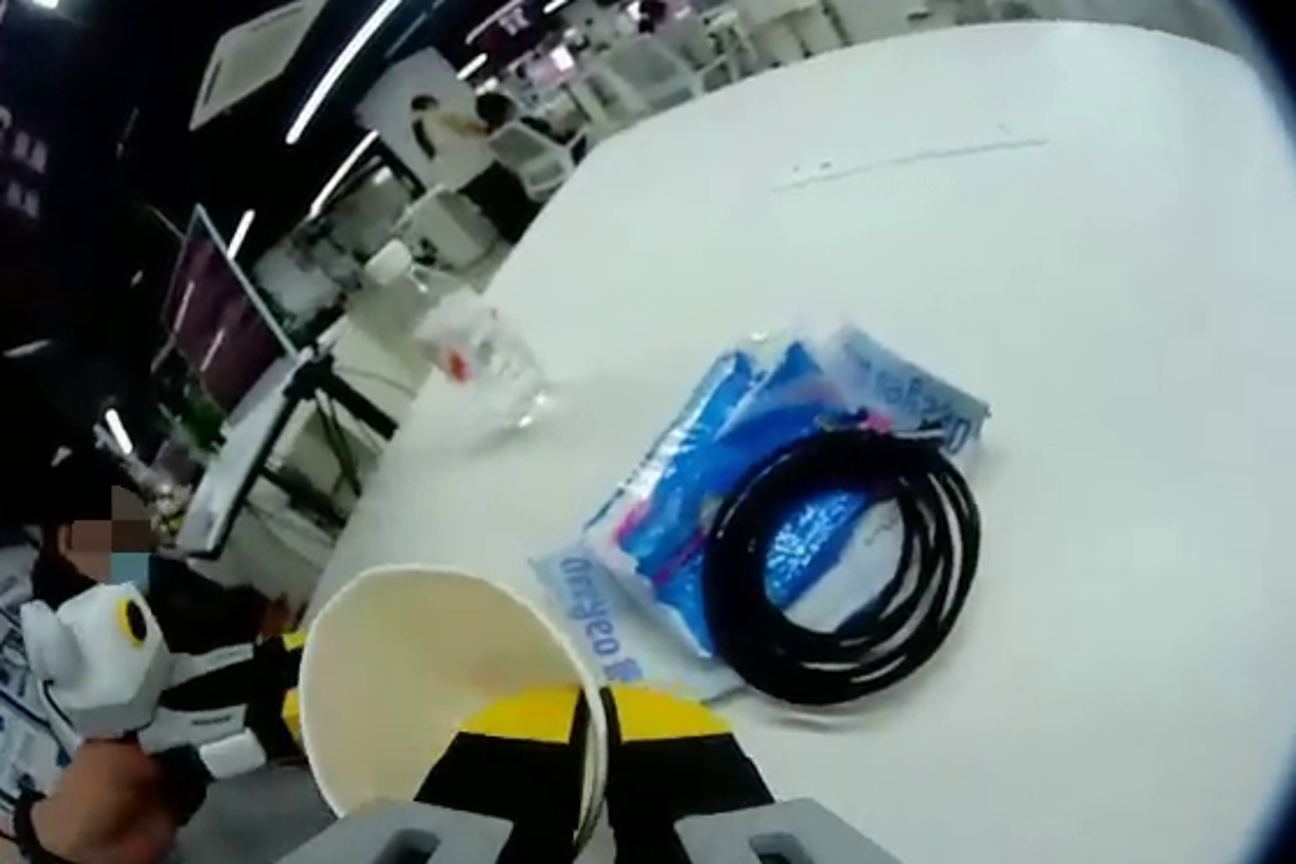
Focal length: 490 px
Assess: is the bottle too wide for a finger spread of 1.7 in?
Yes.
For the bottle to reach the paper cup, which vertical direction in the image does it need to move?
Down.
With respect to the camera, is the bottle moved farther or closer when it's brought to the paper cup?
Closer.
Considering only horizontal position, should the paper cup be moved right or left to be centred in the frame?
Right.
